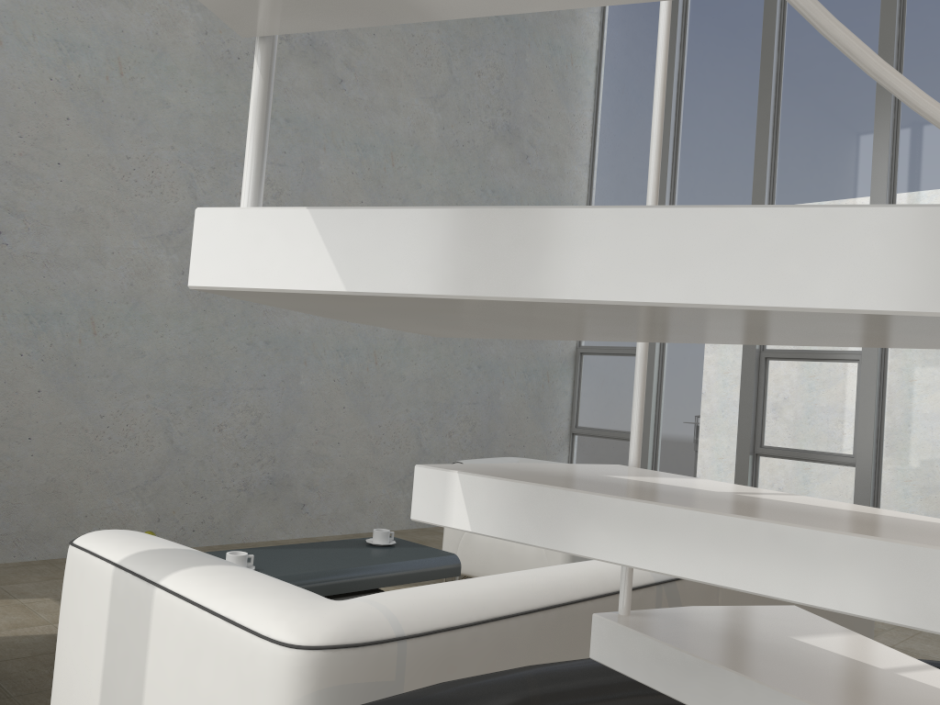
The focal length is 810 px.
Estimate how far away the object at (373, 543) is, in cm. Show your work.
Edge pixels: (365, 541), (396, 543)
Actual span ≈ 13.7 cm
Span in pixels = √((396 − 365)² + (543 − 541)²) = 31 px
Distance from the camera = focal length × actual span / span in pixels = 810 × 13.7 / 31 = 358.0 cm
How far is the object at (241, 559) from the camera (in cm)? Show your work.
Edge pixels: (225, 554), (253, 562)
Actual span ≈ 10.2 cm
Span in pixels = √((253 − 225)² + (562 − 554)²) = 29 px
Distance from the camera = focal length × actual span / span in pixels = 810 × 10.2 / 29 = 284.9 cm
